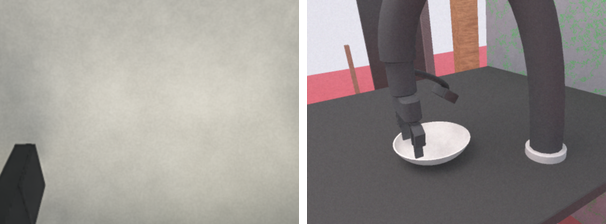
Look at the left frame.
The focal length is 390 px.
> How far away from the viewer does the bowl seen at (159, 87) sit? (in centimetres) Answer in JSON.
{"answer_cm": 14.8}
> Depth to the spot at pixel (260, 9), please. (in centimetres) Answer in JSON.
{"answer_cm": 13.1}
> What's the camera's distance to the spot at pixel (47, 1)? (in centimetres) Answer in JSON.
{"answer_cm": 12.7}
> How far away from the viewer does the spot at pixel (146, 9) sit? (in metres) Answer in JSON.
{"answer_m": 0.130}
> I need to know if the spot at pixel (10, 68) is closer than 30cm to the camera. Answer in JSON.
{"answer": true}
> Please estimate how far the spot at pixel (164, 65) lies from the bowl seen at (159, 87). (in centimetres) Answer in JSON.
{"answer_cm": 1.0}
